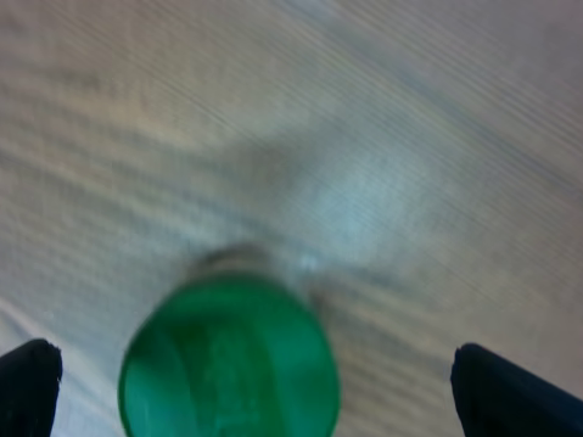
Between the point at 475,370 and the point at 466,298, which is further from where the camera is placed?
the point at 466,298

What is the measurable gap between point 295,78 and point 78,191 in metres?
0.123

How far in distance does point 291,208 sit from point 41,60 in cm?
14.6

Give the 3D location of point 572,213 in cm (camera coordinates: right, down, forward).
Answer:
(14.3, -0.3, 21.0)

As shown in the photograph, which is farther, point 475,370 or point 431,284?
point 431,284

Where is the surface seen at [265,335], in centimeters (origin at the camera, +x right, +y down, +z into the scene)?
(-0.7, 3.3, 11.3)

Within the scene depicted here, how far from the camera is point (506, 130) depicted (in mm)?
207

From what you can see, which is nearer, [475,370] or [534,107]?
[475,370]

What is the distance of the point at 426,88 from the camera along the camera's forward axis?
20.4 cm

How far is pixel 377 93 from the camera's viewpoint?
20.2 cm

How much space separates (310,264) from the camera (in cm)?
19.9

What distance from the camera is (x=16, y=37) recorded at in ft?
0.617

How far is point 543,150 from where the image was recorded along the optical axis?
20.9cm

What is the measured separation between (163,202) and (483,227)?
0.162 meters

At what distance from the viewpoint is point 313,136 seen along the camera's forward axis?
200 millimetres

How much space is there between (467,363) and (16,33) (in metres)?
0.239

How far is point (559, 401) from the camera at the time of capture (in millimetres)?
69

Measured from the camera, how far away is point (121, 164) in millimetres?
192

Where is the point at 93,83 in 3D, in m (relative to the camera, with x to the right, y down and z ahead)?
(-0.100, -0.068, 0.191)

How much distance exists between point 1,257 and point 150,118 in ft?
0.336

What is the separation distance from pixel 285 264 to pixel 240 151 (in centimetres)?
6.1
